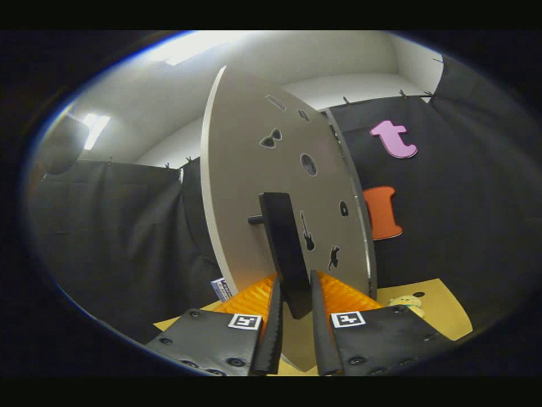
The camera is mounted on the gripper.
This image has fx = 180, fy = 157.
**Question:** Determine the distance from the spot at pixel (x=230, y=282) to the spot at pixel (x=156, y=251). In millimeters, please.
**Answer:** 1348 millimeters

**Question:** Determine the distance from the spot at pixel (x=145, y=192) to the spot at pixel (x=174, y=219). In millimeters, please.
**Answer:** 350 millimeters

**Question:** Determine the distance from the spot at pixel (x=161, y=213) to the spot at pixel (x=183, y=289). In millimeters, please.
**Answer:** 691 millimeters

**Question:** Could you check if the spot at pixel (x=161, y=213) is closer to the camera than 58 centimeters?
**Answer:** No

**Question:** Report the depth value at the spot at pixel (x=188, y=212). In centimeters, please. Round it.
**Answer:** 141 centimeters

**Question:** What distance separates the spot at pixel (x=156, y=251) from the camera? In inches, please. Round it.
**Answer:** 44 inches

